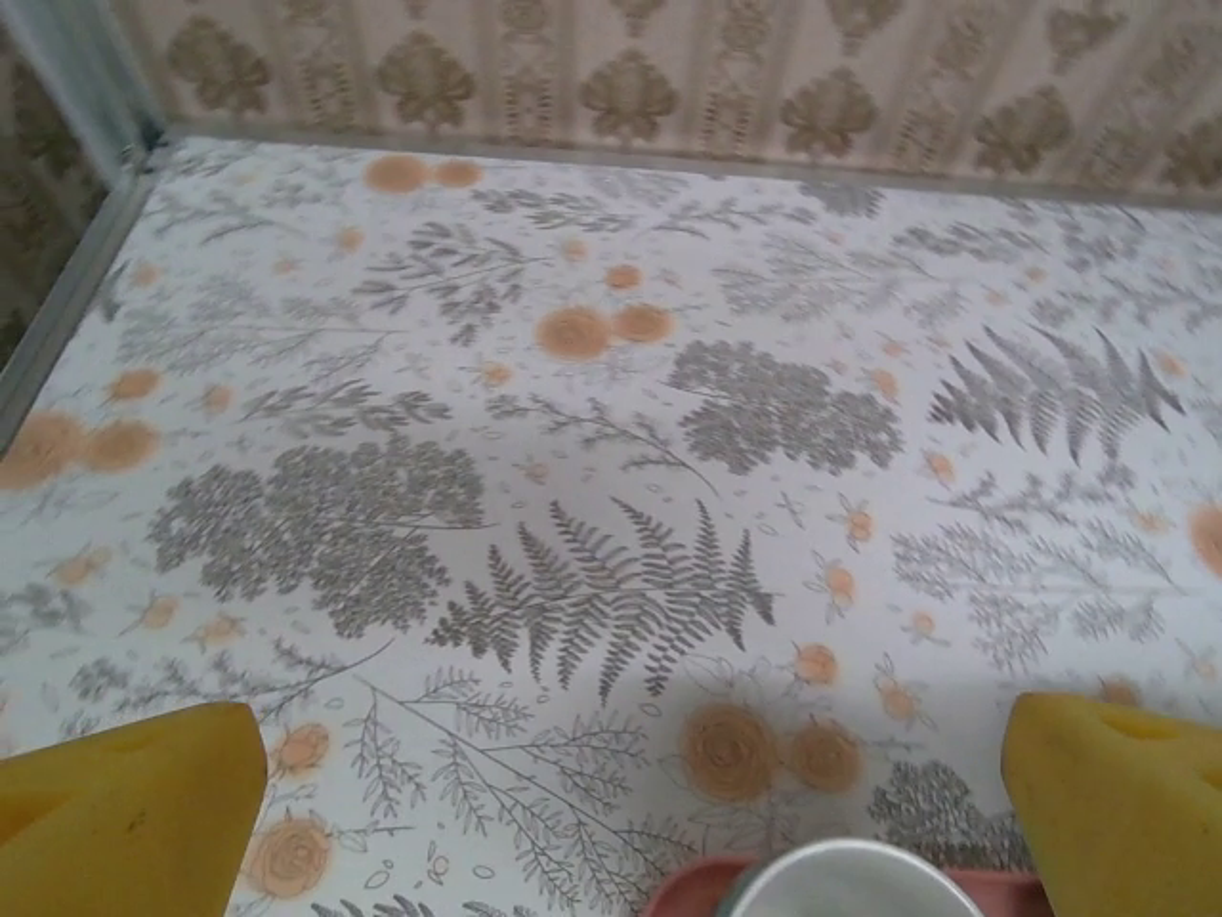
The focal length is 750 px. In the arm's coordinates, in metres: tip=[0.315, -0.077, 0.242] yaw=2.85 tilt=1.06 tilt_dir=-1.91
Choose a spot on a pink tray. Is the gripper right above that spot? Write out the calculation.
Pink tray: pixel (690, 887)
Where the gripper would land: (575, 888)
Gap right in the picture: about 0.043 m
Gap up in the picture: about -0.001 m
Picture right, in the arm's axes = (cos(yaw), sin(yaw)) = (cos(2.85), sin(2.85)) = (-0.958, 0.287)
Picture up, in the arm's axes = (-sin(yaw), cos(yaw)) = (-0.287, -0.958)
Move = gap right * picture right + gap up * picture up = 0.043 * (-0.958, 0.287) + (-0.001) * (-0.287, -0.958) = (-0.041, 0.013) m
Target = tip + move = (0.315, -0.077) + (-0.041, 0.013) = (0.274, -0.064) m
Length of the move = sqrt((-0.041)^2 + 0.013^2) = 0.043 m
Lined up (within 0.02 m)? 0.043 >= 0.02, so no
